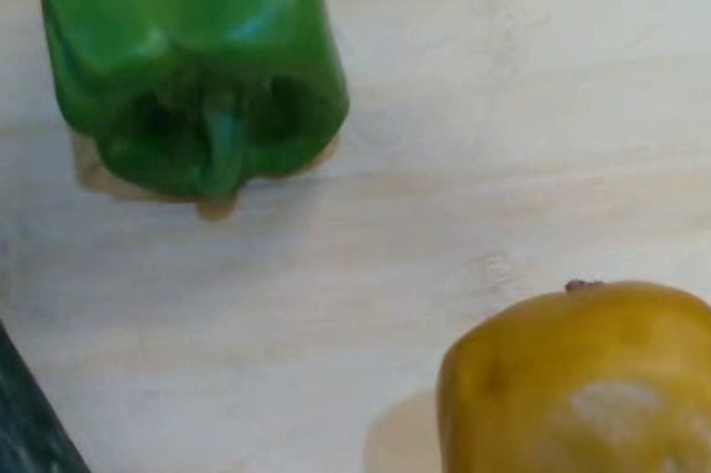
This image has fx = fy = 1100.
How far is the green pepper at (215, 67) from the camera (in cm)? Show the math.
Physical size ≈ 6.1 cm
Opposite edges: (53, 67), (340, 67)
Apparent size = 340 − 53 = 287 px
Distance from the camera = focal length × physical size ÷ apparent size = 1100 × 6.1 ÷ 287 = 23.4 cm
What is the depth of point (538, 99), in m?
0.29
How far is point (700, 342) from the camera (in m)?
0.15
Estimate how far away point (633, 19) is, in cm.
29.5
